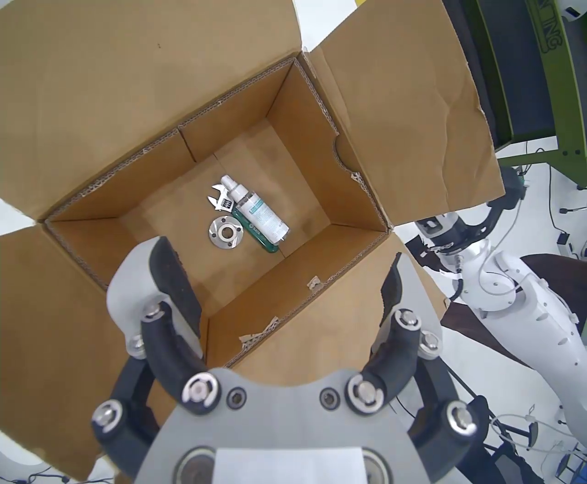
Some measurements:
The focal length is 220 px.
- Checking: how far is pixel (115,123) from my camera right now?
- 14.7 cm
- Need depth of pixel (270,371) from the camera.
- 21.8 cm
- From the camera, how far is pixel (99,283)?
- 19.8 cm
